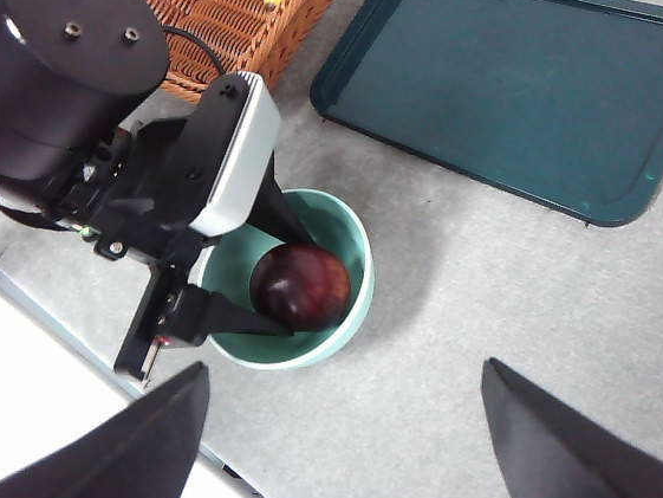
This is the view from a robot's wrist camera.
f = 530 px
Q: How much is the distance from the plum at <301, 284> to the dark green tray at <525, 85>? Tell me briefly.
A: Roughly 21.9 centimeters.
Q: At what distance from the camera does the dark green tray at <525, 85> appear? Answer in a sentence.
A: Its depth is about 38.1 centimeters.
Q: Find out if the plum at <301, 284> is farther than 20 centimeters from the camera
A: yes
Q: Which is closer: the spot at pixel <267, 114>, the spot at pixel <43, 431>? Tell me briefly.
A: Looks like the spot at pixel <267, 114>.
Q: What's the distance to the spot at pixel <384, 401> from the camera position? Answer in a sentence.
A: I'd estimate 34.0 centimeters.
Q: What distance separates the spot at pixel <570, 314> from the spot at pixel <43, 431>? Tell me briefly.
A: Around 39.6 centimeters.
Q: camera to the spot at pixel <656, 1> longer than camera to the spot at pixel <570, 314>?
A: yes
